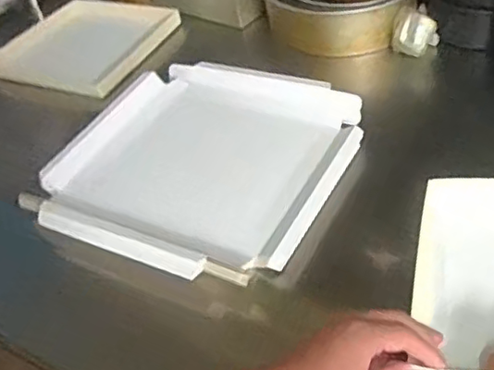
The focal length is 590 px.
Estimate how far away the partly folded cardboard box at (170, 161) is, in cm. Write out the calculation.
Opposite edges: (39, 174), (344, 174)
Actual size ≈ 36.8 cm
Size in the image = 344 - 39 = 305 px
Distance = focal length * actual size / size in the image = 590 * 36.8 / 305 = 71.2 cm
